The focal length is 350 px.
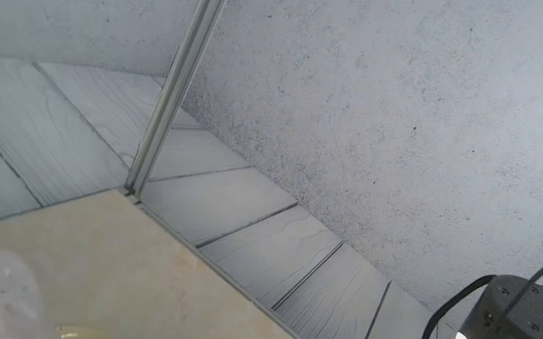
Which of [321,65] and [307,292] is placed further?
[307,292]

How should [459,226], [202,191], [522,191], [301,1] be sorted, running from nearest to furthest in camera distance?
[522,191] → [459,226] → [301,1] → [202,191]

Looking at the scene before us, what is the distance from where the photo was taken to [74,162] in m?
0.68

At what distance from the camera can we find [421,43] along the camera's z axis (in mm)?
597

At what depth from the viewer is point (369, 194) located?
2.217 feet

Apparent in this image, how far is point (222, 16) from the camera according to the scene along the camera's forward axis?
732 millimetres

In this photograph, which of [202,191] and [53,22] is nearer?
[53,22]

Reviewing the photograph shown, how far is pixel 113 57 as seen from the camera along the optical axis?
2.069ft

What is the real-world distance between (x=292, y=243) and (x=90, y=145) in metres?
0.42

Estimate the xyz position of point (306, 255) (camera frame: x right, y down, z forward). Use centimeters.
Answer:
(8.0, 17.9, 75.1)

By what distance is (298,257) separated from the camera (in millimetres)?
759

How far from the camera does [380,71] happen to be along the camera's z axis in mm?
632

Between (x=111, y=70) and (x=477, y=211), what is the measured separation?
671mm

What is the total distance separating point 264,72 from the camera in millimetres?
719

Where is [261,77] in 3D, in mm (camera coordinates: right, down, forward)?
(-14, -164, 724)

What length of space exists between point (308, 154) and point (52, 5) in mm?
434

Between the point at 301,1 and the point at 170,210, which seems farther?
the point at 170,210

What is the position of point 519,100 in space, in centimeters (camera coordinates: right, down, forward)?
(41.2, -10.7, 54.8)

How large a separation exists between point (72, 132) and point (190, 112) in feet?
0.76

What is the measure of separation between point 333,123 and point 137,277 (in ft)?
1.47

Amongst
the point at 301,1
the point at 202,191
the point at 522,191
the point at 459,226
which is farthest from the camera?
the point at 202,191

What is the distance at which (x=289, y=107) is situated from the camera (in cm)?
71.2

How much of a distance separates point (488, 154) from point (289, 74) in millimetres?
389
